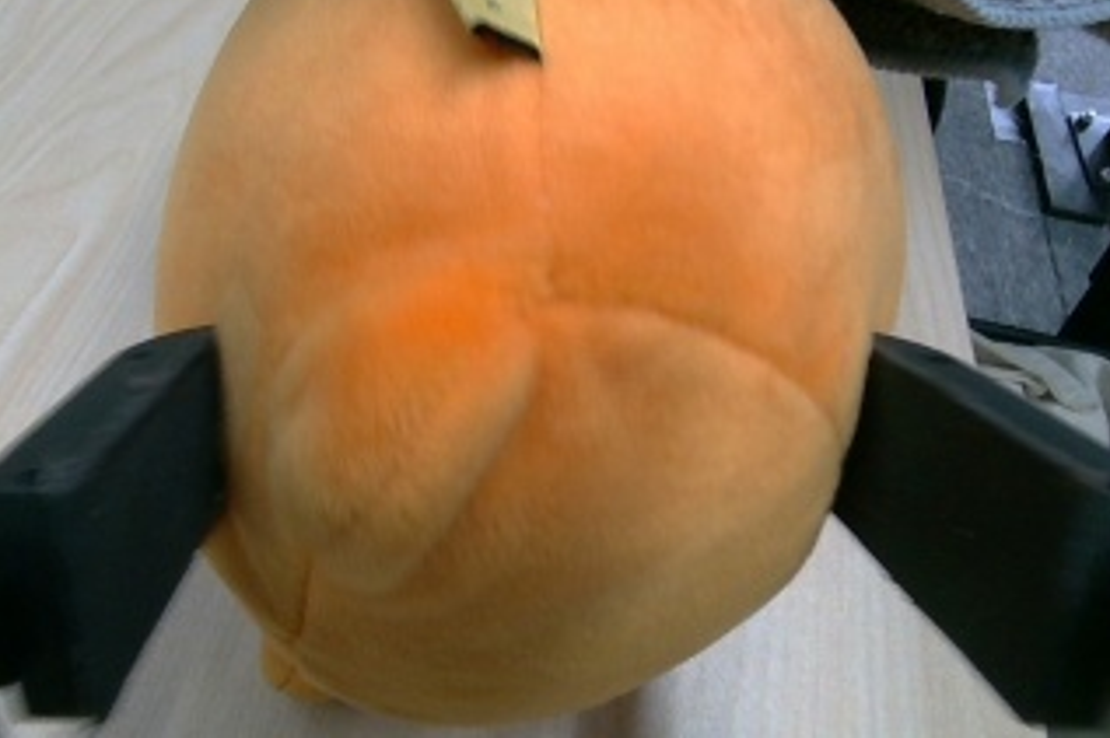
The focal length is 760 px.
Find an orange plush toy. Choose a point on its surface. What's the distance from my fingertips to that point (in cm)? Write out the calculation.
Where the fingertips would meet: at (520, 369), depth ~ 11.4 cm
Orange plush toy: at (533, 264), depth ~ 6.5 cm
Forward = object depth - fingertip depth = 6.5 - 11.4 = -4.9 cm
Right of the fingertips ~ -0.3 cm
Down from the fingertips ~ -1.2 cm
Total distance = sqrt(forward**2 + right**2 + down**2) = sqrt((-4.9)**2 + (-0.3)**2 + (-1.2)**2) = 5.1 cm
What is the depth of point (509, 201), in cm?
6.6
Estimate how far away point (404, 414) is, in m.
0.064
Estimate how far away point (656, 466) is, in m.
0.067
